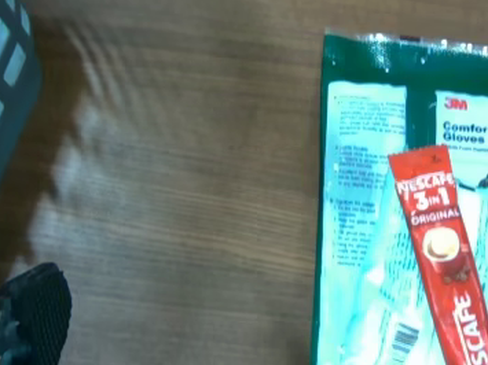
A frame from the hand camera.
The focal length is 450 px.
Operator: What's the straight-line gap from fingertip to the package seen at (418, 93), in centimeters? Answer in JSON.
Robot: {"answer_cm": 21.9}
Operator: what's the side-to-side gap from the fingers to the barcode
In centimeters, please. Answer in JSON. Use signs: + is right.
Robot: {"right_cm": 5.2}
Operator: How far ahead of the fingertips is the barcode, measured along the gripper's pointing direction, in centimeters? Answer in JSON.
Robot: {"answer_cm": 8.3}
